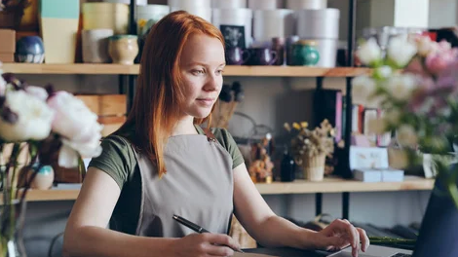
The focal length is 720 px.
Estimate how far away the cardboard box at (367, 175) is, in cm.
309.2
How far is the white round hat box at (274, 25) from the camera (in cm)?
298.0
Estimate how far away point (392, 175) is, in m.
3.14
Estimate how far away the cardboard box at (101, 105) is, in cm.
278.7
